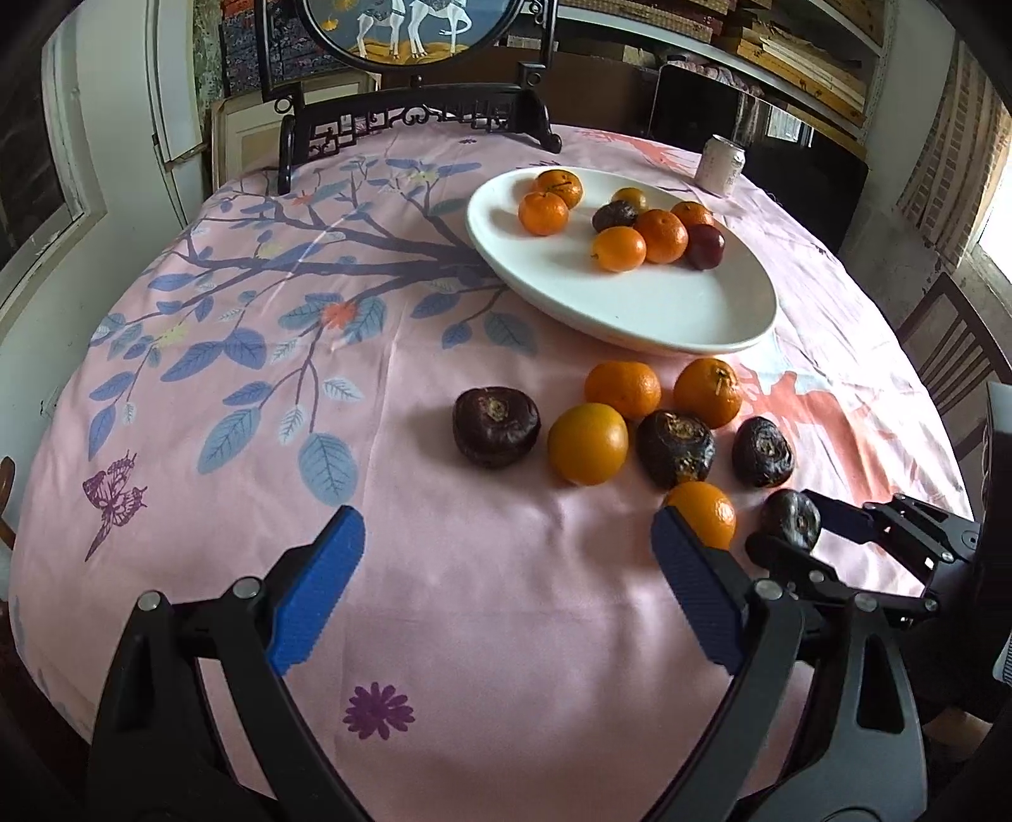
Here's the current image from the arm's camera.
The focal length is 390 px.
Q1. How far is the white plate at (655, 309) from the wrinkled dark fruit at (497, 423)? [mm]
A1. approx. 154 millimetres

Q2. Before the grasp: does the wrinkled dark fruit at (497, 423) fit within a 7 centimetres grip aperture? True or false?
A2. true

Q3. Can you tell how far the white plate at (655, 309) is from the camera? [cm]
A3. approx. 25 centimetres

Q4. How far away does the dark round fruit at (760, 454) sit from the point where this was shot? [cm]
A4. approx. 17 centimetres

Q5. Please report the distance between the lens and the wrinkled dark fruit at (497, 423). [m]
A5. approx. 0.17 metres

